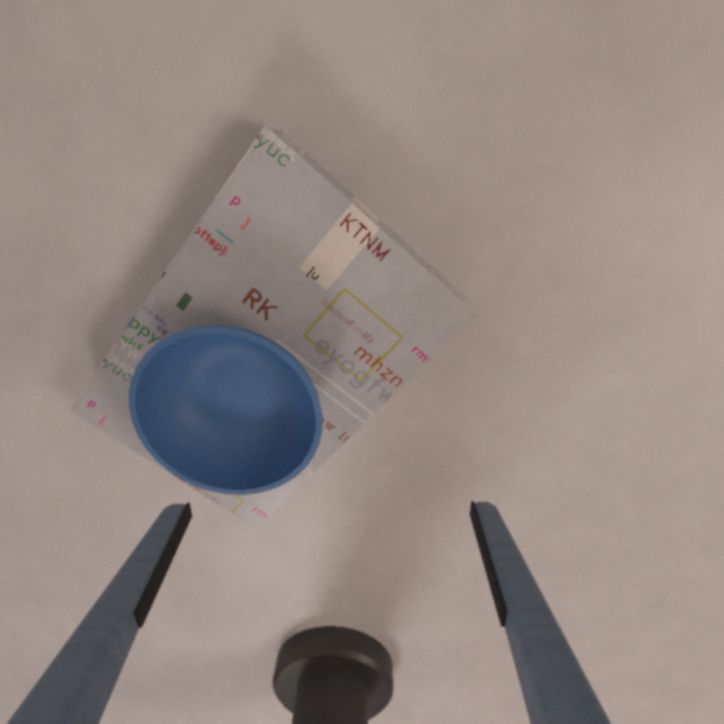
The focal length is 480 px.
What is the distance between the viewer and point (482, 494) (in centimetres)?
29.7

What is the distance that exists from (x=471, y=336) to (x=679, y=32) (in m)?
0.152

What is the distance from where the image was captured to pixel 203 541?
12.67 inches

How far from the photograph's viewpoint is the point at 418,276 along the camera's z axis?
21.3 centimetres

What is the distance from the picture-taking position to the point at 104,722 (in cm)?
41.4

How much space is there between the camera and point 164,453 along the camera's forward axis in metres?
0.228

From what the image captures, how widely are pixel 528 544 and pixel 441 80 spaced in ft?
0.894

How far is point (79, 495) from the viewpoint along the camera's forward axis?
12.19 inches

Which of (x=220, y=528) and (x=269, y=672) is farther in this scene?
(x=269, y=672)

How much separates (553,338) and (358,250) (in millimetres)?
117

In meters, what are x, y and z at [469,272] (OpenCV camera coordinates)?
(0.054, -0.045, 0.240)

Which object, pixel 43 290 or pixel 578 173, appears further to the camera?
pixel 43 290

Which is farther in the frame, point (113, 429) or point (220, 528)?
point (220, 528)

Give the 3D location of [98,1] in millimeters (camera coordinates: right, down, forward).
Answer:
(-109, -149, 199)

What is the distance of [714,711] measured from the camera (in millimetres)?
377

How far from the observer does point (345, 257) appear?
211 mm

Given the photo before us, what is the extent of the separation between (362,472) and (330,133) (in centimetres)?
18.7
